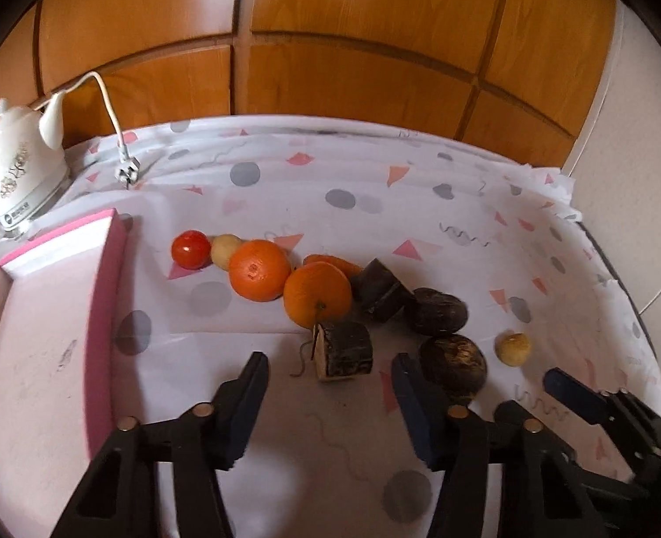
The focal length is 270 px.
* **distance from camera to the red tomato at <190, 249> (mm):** 167
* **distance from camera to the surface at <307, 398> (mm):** 133
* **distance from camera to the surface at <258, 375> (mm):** 99
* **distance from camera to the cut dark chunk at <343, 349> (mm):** 124
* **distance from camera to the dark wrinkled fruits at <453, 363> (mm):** 135
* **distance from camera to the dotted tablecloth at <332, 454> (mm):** 113
